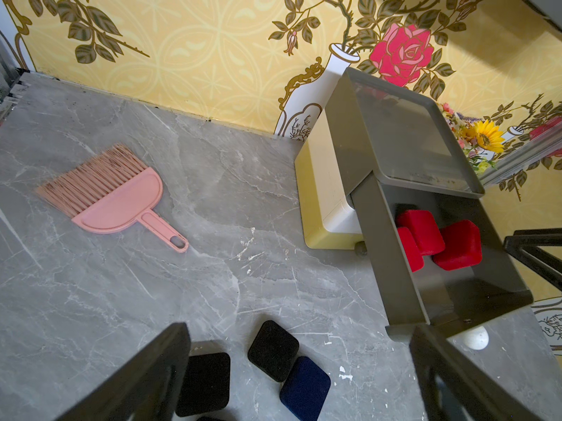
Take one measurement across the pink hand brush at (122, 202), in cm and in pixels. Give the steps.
Actual size ≈ 19.2 cm
Endpoints: (78, 167), (183, 252)
Size in pixels = √((183 - 78)² + (252 - 167)²) = 135 px
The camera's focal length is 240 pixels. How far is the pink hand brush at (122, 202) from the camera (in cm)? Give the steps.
Distance from the camera = focal length · actual size / size in pixels = 240 · 19.2 / 135 = 34.1 cm
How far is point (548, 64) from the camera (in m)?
0.489
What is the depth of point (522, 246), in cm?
24.5
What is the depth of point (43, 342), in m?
0.255
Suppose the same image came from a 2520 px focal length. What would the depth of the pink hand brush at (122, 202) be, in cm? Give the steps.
Distance from the camera = focal length · actual size / size in pixels = 2520 · 19.2 / 135 = 358.4 cm
